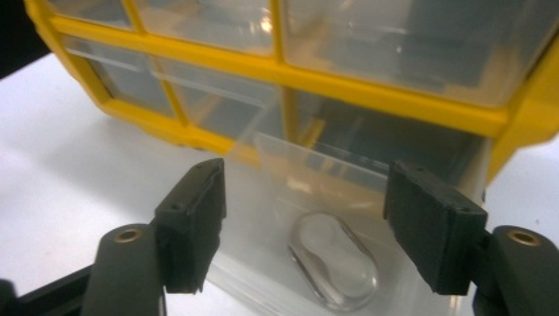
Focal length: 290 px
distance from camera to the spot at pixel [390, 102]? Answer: about 15.0 centimetres
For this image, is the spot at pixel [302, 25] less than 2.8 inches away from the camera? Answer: no
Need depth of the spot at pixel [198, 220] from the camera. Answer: about 7.1 centimetres
